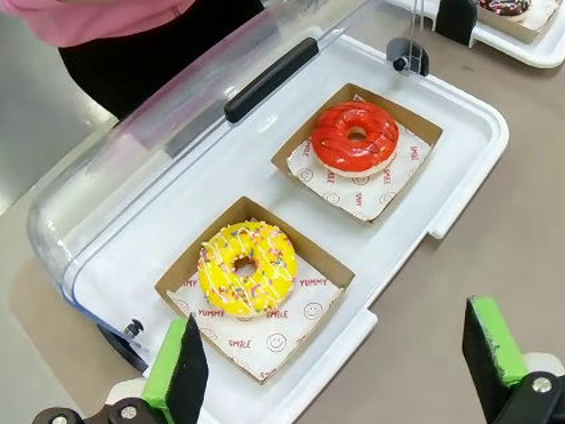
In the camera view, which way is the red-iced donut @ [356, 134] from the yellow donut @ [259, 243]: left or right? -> right
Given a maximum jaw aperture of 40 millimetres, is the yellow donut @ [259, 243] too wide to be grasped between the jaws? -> yes
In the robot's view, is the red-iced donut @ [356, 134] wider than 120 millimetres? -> no
